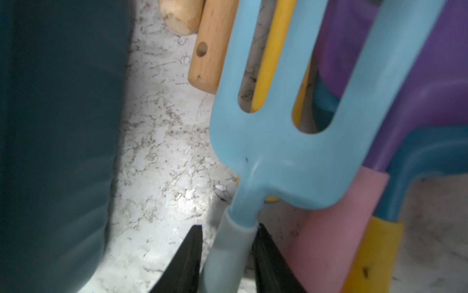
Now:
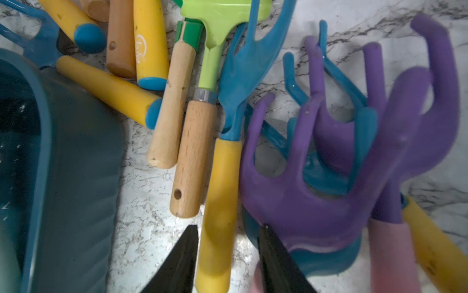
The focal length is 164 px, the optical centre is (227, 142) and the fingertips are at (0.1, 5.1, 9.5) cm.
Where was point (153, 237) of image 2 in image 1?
[168, 139]
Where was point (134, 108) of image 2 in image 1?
out of view
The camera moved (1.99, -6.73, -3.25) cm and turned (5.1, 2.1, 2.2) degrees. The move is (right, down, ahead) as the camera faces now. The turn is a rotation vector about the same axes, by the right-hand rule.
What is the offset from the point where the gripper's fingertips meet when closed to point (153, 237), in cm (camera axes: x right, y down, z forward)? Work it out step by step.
Same point in image 1: (168, 139)
Lens distortion: small, but non-square pixels can throw off triangulation
Depth ≈ 14.3 cm
Right of the camera ≈ -6.4 cm
Down from the camera ≈ 7.7 cm
From the fingertips = (right, down, depth) - fingertips = (-6.4, 7.7, 14.3) - (0.1, 5.1, 9.5) = (-6.5, 2.6, 4.8) cm
Is that point where the fingertips would close? no
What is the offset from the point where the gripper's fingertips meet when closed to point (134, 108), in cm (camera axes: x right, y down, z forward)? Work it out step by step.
Same point in image 1: out of view, so can't triangulate
Depth ≈ 12.4 cm
Right of the camera ≈ -7.0 cm
Down from the camera ≈ -2.3 cm
From the fingertips = (right, down, depth) - fingertips = (-7.0, -2.3, 12.4) - (0.1, 5.1, 9.5) = (-7.1, -7.4, 2.9) cm
Is that point where the fingertips would close? no
